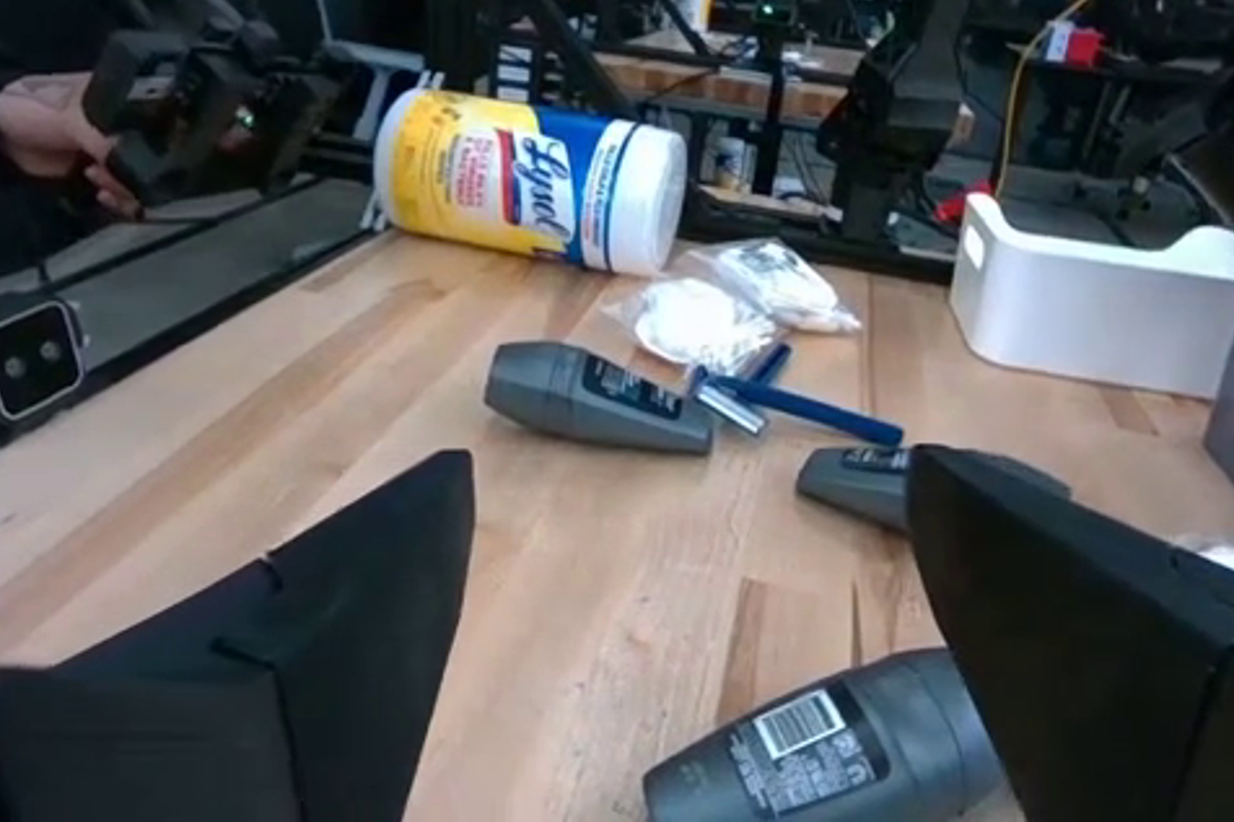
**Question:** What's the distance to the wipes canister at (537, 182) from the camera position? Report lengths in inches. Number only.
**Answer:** 22.7

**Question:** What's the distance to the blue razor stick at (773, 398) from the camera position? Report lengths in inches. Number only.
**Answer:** 17.7

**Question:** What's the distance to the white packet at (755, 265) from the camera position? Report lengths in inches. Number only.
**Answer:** 21.9

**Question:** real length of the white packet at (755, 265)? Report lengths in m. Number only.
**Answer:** 0.111

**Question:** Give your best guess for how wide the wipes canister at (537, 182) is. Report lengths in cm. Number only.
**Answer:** 10.4

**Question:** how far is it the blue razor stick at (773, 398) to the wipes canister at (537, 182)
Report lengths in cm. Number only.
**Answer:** 23.4

